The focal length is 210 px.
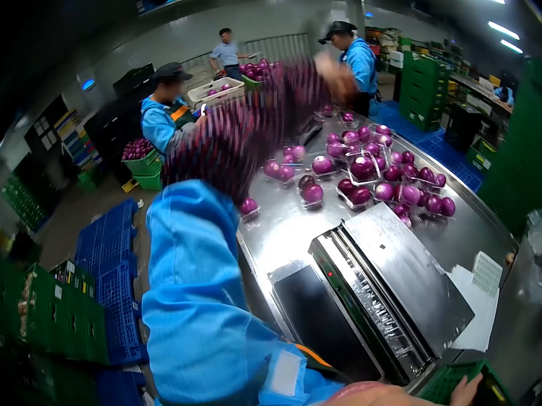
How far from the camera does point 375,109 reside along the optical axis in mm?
1396

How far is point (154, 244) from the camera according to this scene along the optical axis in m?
0.174

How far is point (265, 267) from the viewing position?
71.5 cm

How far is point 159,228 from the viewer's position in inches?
7.00

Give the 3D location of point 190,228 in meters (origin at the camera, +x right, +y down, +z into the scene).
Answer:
(-0.075, 0.023, 0.183)

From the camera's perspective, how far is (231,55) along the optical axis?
335.5 centimetres

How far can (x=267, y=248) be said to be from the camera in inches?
30.86

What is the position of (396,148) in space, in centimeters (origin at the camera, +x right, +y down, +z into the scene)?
(76.1, -33.9, 108.0)

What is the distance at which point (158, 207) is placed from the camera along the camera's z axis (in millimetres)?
187

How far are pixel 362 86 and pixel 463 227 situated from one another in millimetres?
1077

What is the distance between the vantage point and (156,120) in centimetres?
108.1

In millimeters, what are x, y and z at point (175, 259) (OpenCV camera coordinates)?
(-86, 50, 169)

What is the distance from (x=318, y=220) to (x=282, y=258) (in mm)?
237

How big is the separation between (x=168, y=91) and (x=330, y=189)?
1.183 m

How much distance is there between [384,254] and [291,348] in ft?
1.501

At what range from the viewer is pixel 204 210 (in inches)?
7.91

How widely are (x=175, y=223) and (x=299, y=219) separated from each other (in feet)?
2.384
